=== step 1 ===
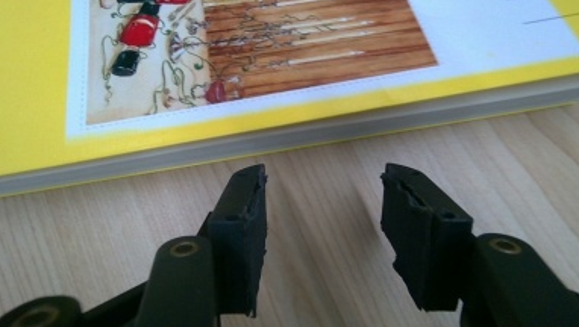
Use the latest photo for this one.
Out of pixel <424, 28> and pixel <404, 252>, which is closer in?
pixel <404, 252>

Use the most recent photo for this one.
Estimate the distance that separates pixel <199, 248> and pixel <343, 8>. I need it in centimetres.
approximately 10.5 centimeters

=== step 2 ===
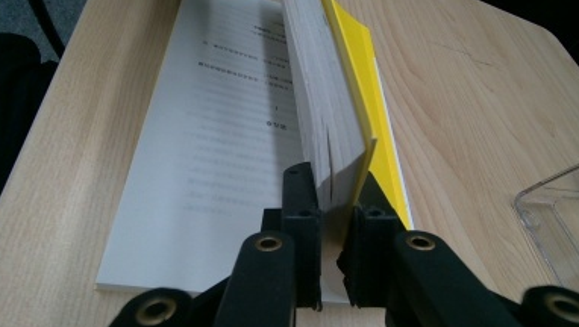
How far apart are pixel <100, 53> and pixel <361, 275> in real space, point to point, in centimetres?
approximately 18.2 centimeters

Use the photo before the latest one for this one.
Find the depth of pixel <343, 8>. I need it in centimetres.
approximately 12.6 centimeters

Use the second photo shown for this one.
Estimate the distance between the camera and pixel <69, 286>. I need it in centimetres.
approximately 12.2 centimeters

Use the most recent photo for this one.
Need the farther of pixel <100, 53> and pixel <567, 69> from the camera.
pixel <567, 69>

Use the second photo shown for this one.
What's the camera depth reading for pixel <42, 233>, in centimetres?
approximately 12.8 centimeters

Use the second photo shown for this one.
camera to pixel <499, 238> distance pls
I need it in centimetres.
approximately 21.7 centimeters

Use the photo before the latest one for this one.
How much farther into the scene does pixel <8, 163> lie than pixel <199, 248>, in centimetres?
approximately 4.3 centimeters

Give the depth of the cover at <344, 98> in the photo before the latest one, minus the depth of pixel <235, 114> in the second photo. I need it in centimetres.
-8.2 centimeters

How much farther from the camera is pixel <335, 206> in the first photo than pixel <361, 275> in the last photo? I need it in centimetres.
4.0 centimeters

